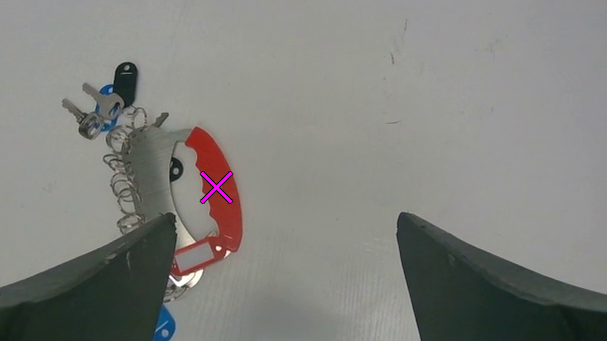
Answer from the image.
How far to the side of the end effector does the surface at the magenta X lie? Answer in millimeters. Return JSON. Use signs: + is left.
{"left_mm": 63}
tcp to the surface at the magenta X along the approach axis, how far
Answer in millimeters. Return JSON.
{"value_mm": 130}
